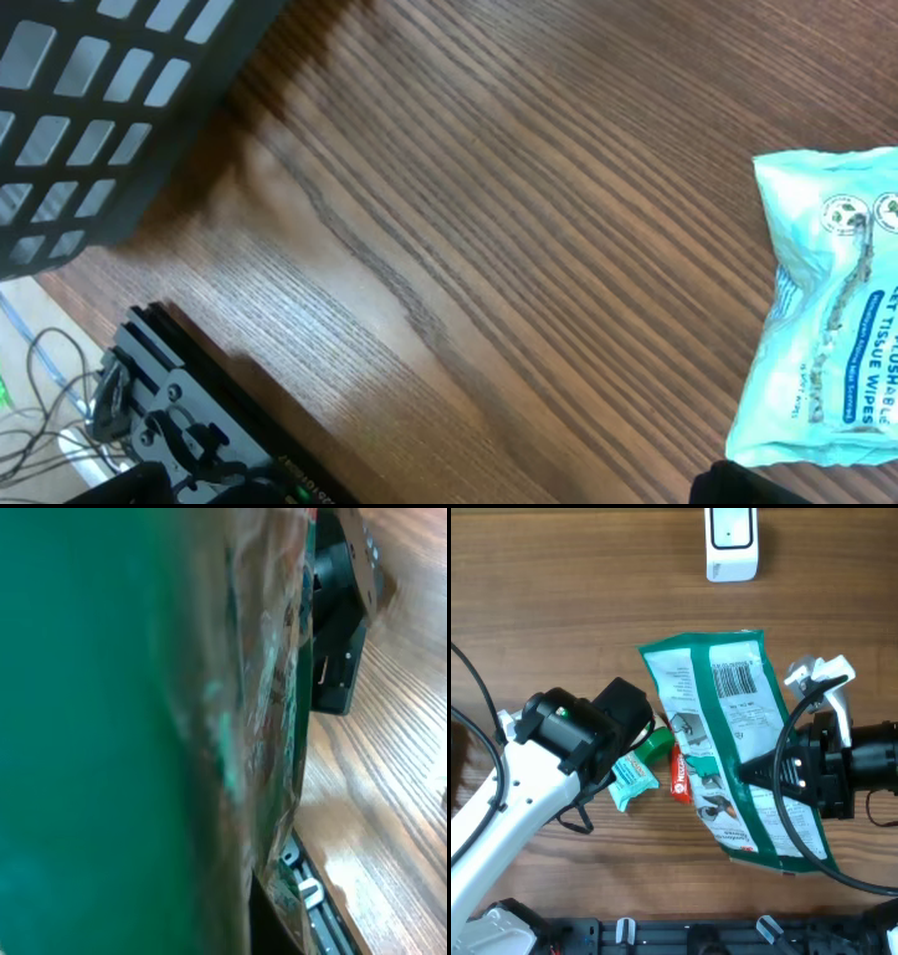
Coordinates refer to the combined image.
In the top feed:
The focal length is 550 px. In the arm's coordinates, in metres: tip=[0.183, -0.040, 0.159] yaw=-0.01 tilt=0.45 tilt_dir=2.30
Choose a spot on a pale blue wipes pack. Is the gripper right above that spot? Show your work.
Pale blue wipes pack: pixel (854, 315)
Spot straight below the gripper: (553, 328)
Offset right in the image ≈ 0.108 m
Offset up in the image ≈ 0.017 m
Image right, in the arm's axes = (cos(yaw), sin(yaw)) = (cos(-0.01), sin(-0.01)) = (1.000, -0.010)
Image up, in the arm's axes = (-sin(yaw), cos(yaw)) = (0.010, 1.000)
Move = offset right × image right + offset up × image up = 0.108 × (1.000, -0.010) + 0.017 × (0.010, 1.000) = (0.108, 0.016) m
New position = tip + move = (0.183, -0.040) + (0.108, 0.016) = (0.291, -0.024) m
Length of the move = √(0.108² + 0.016²) = 0.109 m
Lined up (within 0.02 m)? 0.109 ≥ 0.02, so no
